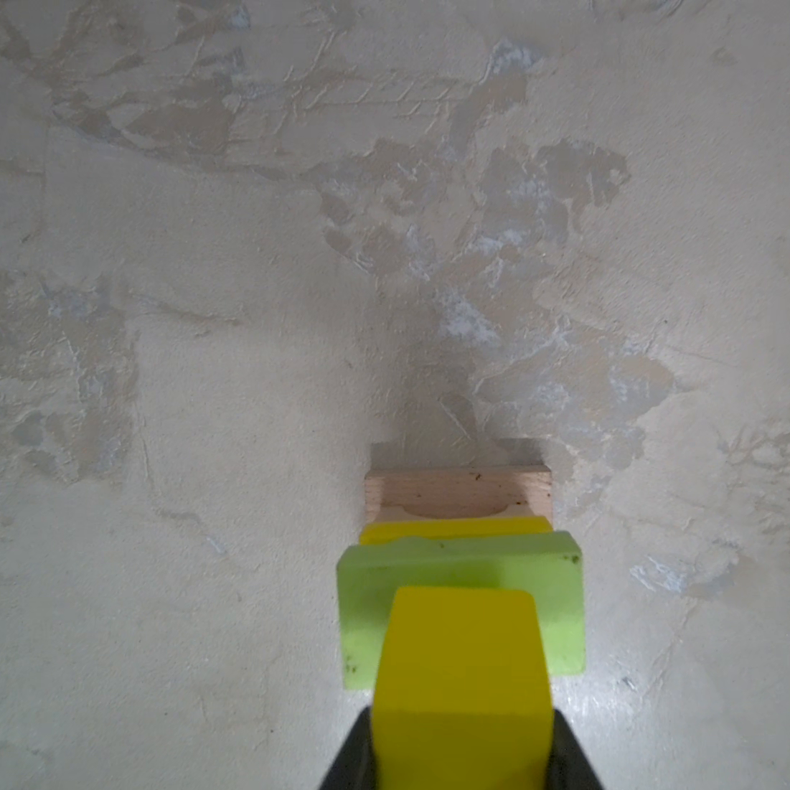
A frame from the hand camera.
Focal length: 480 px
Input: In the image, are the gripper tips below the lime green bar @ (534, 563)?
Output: Yes.
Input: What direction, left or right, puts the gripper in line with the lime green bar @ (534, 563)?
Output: Right!
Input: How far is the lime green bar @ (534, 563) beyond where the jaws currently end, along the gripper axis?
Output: About 2.8cm along the axis.
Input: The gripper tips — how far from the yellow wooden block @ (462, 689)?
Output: I estimate 1.8cm.
